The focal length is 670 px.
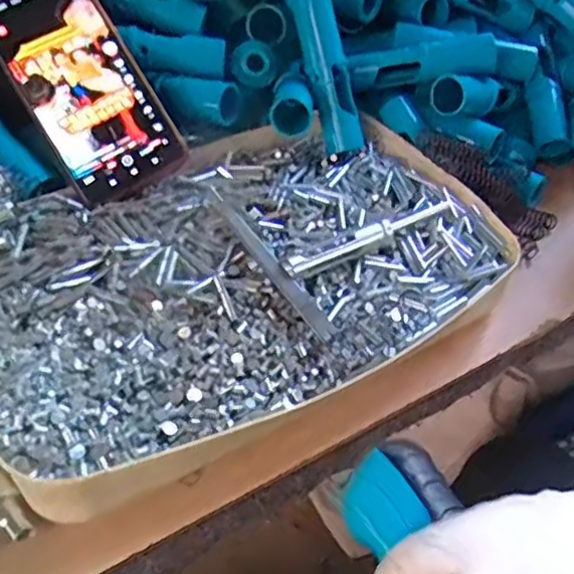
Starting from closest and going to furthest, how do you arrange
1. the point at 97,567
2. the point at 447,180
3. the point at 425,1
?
the point at 97,567, the point at 447,180, the point at 425,1

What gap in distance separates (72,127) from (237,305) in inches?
6.88

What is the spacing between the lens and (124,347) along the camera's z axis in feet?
1.200

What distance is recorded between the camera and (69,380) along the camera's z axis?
343 millimetres

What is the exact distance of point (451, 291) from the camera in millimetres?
419

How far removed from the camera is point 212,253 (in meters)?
0.410

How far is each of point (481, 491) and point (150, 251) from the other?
0.353 metres

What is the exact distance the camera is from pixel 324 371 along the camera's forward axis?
1.186ft

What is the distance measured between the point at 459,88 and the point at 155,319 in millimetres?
283

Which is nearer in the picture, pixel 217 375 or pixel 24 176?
pixel 217 375

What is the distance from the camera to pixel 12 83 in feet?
1.521

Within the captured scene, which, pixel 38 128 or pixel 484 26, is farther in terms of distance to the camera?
pixel 484 26

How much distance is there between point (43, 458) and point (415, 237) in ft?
0.853

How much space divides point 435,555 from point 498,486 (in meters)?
0.379

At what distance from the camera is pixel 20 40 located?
468 mm

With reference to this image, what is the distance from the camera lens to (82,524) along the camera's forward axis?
333mm

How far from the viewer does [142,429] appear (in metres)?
0.331

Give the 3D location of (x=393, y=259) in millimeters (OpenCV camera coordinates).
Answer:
(70, -18, 432)

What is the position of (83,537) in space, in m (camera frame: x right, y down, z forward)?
(-0.097, 0.120, 0.331)

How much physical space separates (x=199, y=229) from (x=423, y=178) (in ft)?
0.571

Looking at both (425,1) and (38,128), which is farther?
(425,1)

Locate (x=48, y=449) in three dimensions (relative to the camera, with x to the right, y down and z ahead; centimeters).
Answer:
(-10.8, 7.5, 31.7)

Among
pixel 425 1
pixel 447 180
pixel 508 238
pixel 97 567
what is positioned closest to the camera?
pixel 97 567
